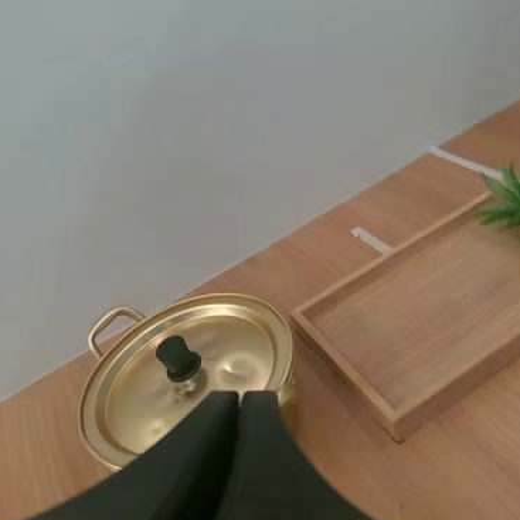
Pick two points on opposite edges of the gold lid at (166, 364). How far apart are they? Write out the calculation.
Actual span ~ 16.4 cm
Endpoints: (81, 406), (276, 311)
Span in the image = sqrt((276 - 81)**2 + (406 - 311)**2) = 217 px
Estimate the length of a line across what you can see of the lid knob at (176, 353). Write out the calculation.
Actual span ~ 3.3 cm
Endpoints: (167, 337), (190, 377)
Span in the image = sqrt((190 - 167)**2 + (377 - 337)**2) = 46 px
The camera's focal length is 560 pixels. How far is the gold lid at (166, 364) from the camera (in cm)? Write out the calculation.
Depth = focal length * actual span / span in the image = 560 * 16.4 / 217 = 42.3 cm
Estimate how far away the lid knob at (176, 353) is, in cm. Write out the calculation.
Depth = focal length * actual span / span in the image = 560 * 3.3 / 46 = 40.2 cm
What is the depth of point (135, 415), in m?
0.396
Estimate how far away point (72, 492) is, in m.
0.450
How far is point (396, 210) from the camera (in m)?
0.625
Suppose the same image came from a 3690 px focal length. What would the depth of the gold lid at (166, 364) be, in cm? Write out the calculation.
Depth = focal length * actual span / span in the image = 3690 * 16.4 / 217 = 278.9 cm
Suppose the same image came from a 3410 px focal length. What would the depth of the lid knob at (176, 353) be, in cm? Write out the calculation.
Depth = focal length * actual span / span in the image = 3410 * 3.3 / 46 = 244.6 cm
